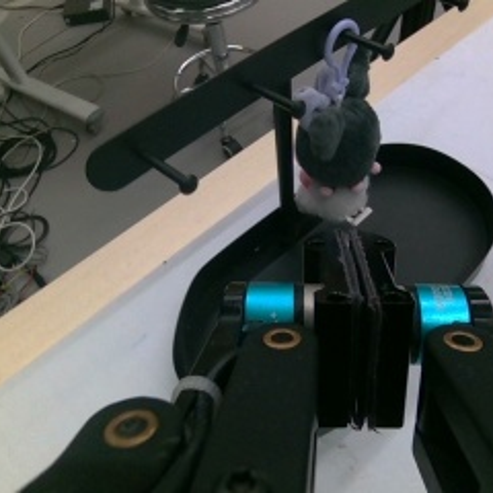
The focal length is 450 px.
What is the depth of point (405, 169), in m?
0.430
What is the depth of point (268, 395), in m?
0.060
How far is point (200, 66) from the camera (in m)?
1.506
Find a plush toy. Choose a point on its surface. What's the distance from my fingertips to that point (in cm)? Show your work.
Where the fingertips would meet: at (340, 275), depth ≈ 11.4 cm
Plush toy: at (339, 126), depth ≈ 26.8 cm
Ahead = object depth − fingertip depth = 26.8 − 11.4 = 15.4 cm
Right of the fingertips ≈ 1.3 cm
Down from the fingertips ≈ -7.9 cm
Straight-line distance = √(ahead² + right² + down²) = √(15.4² + 1.3² + (-7.9)²) = 17.4 cm
